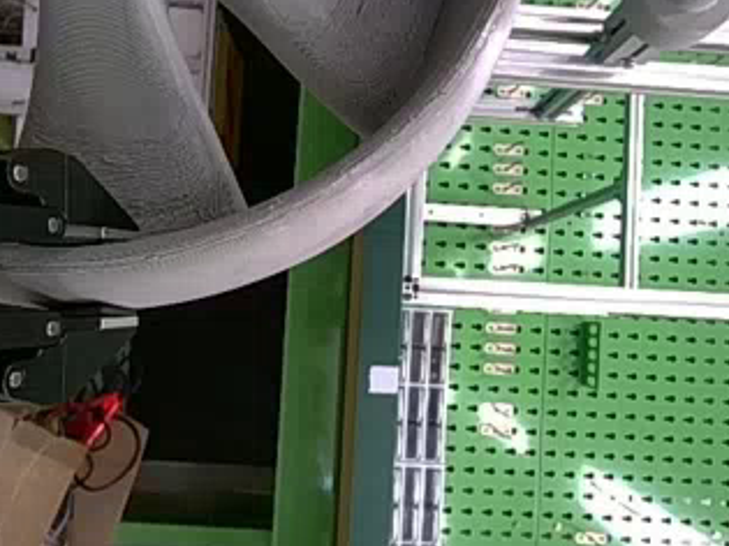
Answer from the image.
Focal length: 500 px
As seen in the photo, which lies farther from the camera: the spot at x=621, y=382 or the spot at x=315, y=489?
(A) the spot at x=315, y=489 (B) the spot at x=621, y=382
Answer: B
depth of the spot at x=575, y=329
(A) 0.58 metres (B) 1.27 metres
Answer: B
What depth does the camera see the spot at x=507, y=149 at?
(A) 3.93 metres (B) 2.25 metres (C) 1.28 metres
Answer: C
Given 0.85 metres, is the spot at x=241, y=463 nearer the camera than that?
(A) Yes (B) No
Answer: B
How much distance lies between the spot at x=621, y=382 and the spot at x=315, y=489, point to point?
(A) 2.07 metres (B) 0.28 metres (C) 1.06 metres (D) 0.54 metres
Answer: C
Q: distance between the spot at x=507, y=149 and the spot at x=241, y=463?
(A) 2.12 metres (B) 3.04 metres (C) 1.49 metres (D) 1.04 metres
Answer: D
